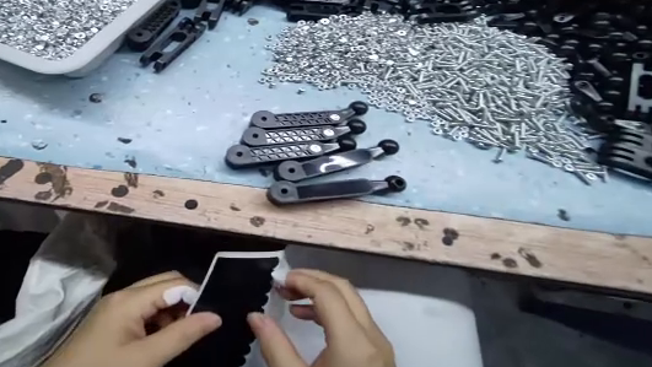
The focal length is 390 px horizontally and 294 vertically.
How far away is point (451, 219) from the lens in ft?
1.106

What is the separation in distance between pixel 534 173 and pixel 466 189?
0.065 m

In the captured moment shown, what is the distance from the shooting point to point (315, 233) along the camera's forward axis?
1.001 feet

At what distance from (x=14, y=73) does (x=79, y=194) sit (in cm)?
15.2

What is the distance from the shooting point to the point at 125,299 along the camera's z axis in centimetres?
26.4

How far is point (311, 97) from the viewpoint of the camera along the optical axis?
13.00 inches

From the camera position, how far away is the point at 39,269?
0.371 m

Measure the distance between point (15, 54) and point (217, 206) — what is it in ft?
0.672

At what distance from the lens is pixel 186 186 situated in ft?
0.935

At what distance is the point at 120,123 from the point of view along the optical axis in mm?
277

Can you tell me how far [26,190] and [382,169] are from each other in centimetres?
26.6

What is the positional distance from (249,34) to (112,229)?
31.8 cm

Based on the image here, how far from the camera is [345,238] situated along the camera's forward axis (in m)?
0.311

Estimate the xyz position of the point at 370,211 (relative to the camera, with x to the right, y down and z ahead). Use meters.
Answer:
(0.030, 0.024, 0.320)

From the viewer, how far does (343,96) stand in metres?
0.339

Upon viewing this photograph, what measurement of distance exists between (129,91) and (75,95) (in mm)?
43

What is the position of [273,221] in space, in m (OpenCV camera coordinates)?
(-0.039, 0.034, 0.297)

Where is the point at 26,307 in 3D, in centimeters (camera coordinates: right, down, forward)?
(-27.2, 15.1, 36.2)
